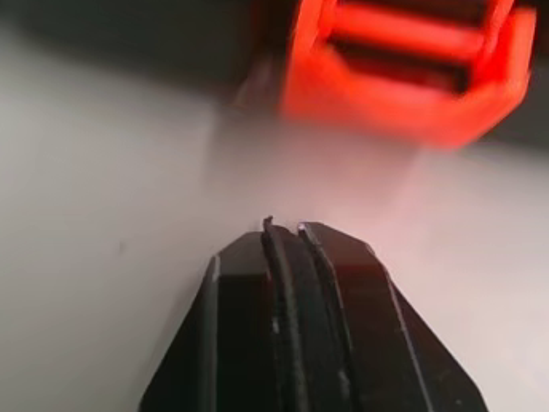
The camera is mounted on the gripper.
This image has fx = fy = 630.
Prompt: I'd like the distance from the camera to pixel <379, 334>. Use millimetres.
Response: 65 mm.

Prompt: please estimate depth for pixel <326, 328>
Use millimetres.
Response: 66 mm.

Prompt: Tell me how far into the scene pixel <462, 400> sits, measured from the camera. Use millimetres.
Response: 62 mm.

Prompt: Distance of pixel <110, 190> from the lens in millimetres?
Response: 101 mm.

Prompt: How far away from the viewer does pixel <543, 56> sit in millimetres?
Response: 86 mm.

